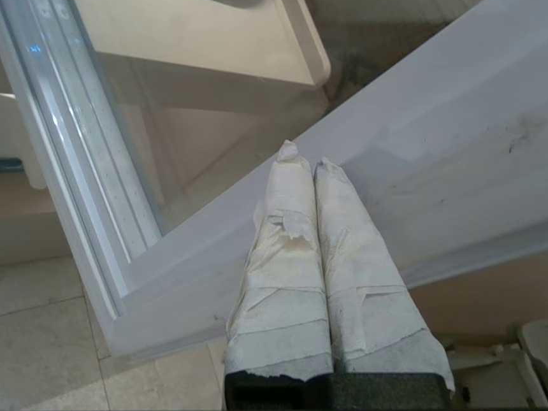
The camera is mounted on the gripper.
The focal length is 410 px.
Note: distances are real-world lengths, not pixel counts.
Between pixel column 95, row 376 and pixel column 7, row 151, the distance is 0.689 metres.
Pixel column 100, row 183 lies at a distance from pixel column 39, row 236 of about 0.780 metres.
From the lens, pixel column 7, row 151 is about 0.694 metres away.
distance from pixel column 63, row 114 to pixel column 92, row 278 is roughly 0.106 metres
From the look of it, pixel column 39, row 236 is 0.911 metres from the camera.
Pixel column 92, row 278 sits 0.246 metres from the camera.
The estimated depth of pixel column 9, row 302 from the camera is 1.036 metres.
